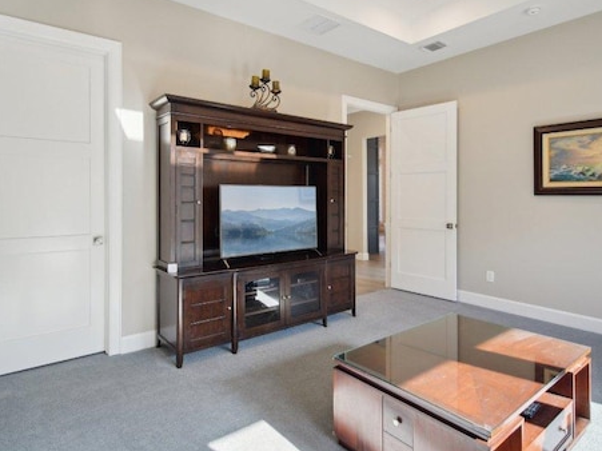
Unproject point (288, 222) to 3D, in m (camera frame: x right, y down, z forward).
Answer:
(-0.12, -0.04, 3.74)

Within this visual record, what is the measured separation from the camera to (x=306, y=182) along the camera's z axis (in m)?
4.21

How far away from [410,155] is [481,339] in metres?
3.17

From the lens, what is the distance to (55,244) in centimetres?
288

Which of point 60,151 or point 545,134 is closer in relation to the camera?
point 60,151

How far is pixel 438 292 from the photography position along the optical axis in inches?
190

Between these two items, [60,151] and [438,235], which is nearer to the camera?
[60,151]

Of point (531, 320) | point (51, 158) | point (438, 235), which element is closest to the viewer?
point (51, 158)

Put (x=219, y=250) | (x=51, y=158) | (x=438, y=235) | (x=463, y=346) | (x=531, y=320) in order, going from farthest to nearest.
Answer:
(x=438, y=235) → (x=531, y=320) → (x=219, y=250) → (x=51, y=158) → (x=463, y=346)

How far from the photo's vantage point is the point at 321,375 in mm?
2769

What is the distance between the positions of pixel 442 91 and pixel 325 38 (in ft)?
5.55

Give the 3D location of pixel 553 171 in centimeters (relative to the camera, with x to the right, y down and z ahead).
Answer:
(251, -55, 388)

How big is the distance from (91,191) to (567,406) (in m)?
3.32

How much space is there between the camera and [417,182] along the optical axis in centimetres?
498

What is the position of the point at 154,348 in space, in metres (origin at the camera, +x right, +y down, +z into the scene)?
(-1.21, 1.01, 3.25)

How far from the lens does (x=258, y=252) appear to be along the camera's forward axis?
3532 millimetres

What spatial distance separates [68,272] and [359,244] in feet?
18.5

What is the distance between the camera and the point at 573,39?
367 centimetres

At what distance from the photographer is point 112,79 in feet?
9.77

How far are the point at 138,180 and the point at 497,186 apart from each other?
3.71 meters

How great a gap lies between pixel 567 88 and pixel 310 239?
2.90 m

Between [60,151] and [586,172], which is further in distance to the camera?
[586,172]

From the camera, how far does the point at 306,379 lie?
107 inches
